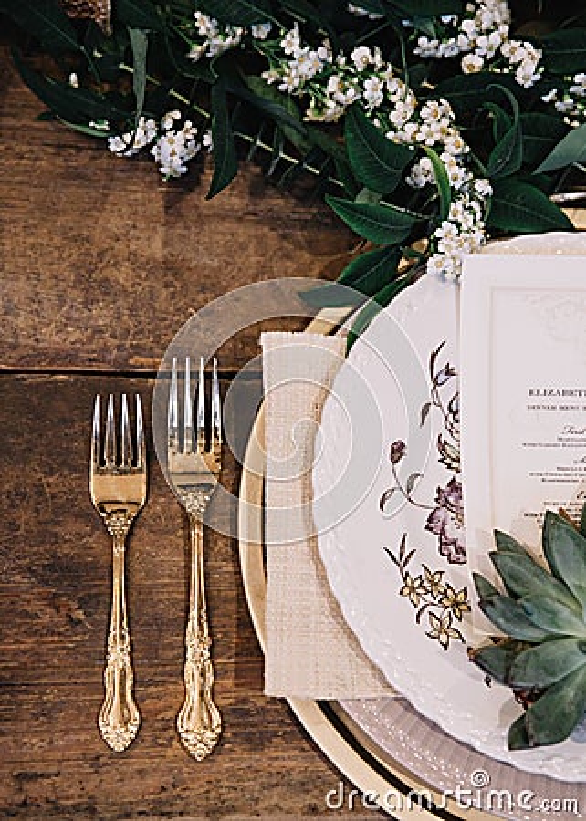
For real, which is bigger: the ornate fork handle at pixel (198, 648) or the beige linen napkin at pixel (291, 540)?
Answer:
It'd be the beige linen napkin.
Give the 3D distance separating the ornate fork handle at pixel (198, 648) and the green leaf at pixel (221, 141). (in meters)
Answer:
0.26m
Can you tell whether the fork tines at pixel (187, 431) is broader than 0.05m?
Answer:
no
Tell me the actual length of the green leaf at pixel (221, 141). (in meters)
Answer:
around 0.06m
